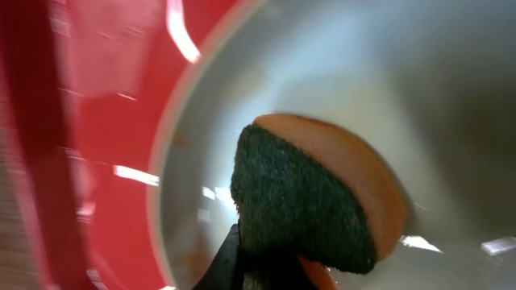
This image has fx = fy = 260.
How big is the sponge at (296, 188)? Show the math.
Real size: about 6.1 cm
Edge pixels: (232, 176), (406, 210)
Size in pixels = sqrt((406 - 232)^2 + (210 - 176)^2) = 177 px
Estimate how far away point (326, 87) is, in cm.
8.2
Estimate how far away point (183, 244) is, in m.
0.12
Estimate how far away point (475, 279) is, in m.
0.10
